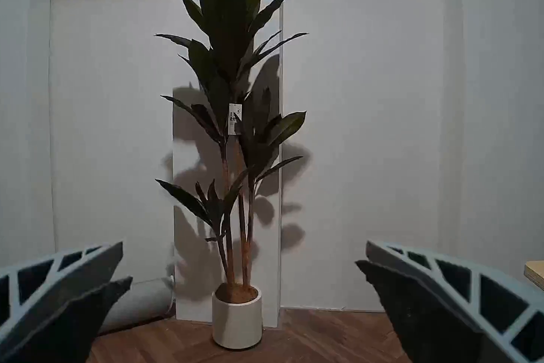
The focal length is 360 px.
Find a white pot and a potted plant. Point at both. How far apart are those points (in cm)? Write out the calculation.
White pot: pixel (236, 322), depth ≈ 146.9 cm
Potted plant: pixel (239, 121), depth ≈ 146.5 cm
Gap in the image plane ≈ 83.1 cm
Depth gap = 146.9 − 146.5 = 0.4 cm
Total distance = √(gap in the image plane² + depth gap²) = √(83.1² + 0.4²) = 83.1 cm
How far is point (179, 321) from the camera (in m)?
1.699
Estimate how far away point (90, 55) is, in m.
1.888
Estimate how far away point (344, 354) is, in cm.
142.9
